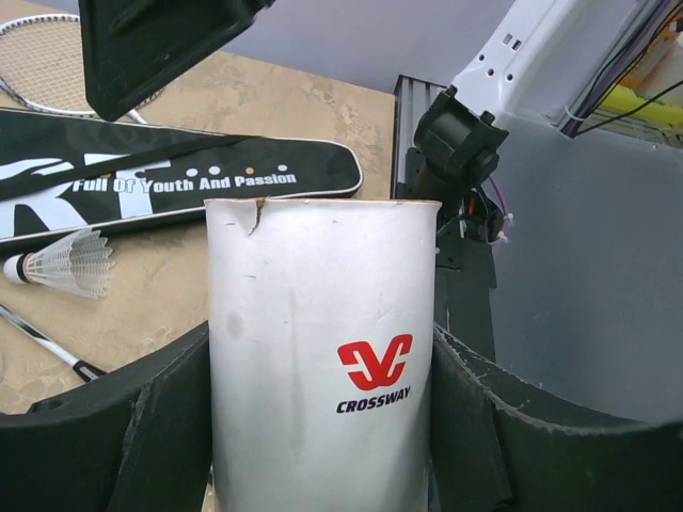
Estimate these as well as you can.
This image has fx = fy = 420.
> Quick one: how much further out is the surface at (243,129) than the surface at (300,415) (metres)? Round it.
Roughly 0.47 m
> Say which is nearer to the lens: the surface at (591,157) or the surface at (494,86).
The surface at (494,86)
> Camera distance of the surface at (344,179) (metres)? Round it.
Roughly 0.50 m
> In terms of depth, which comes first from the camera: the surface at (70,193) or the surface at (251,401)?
The surface at (251,401)
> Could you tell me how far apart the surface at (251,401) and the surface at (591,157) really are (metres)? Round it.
Roughly 0.76 m
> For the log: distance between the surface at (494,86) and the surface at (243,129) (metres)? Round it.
Roughly 0.32 m
